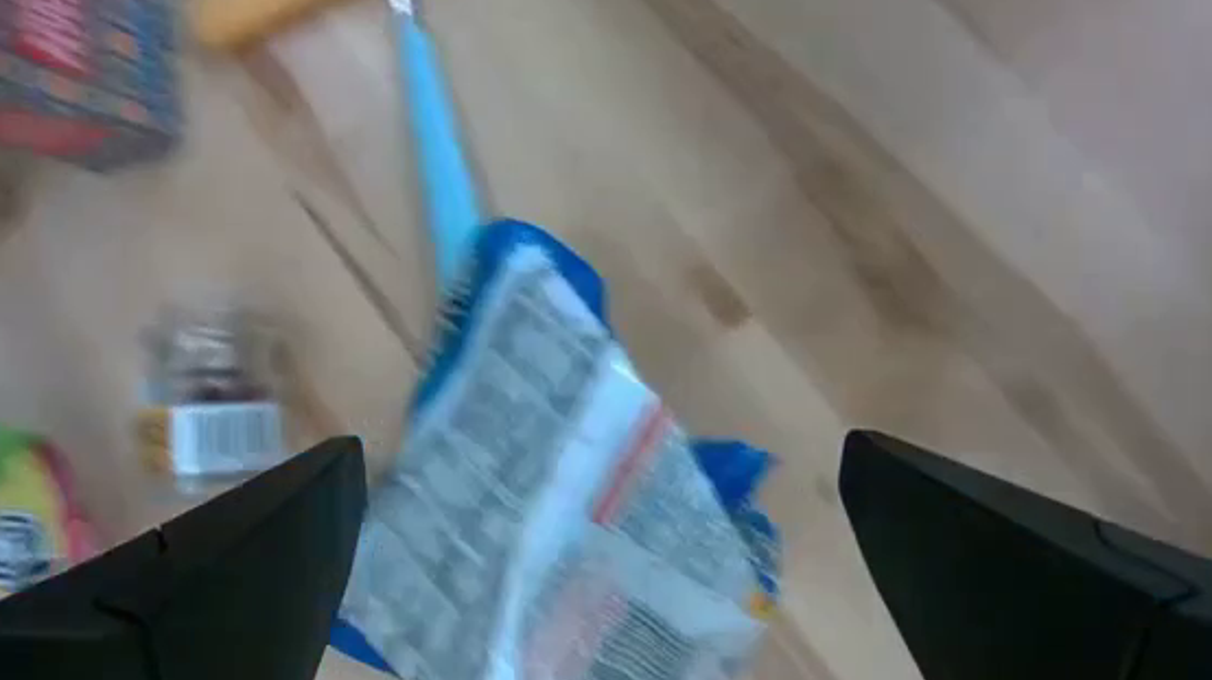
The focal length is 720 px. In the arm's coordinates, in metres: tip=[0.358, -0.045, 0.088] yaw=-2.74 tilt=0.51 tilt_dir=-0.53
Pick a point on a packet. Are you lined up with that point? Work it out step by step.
Packet: at (558, 543)
Spot straight below the gripper: (658, 456)
Error right in the picture ≈ -0.021 m
Error up in the picture ≈ -0.019 m
Picture right, in the arm's axes = (cos(yaw), sin(yaw)) = (cos(-2.74), sin(-2.74)) = (-0.920, -0.391)
Picture up, in the arm's axes = (-sin(yaw), cos(yaw)) = (0.391, -0.920)
Move = error right * picture right + error up * picture up = -0.021 * (-0.920, -0.391) + (-0.019) * (0.391, -0.920) = (0.012, 0.026) m
New position = tip + move = (0.358, -0.045) + (0.012, 0.026) = (0.370, -0.019) m
Length of the move = sqrt(0.012^2 + 0.026^2) = 0.029 m
Lined up (within 0.02 m)? 0.029 >= 0.02, so no
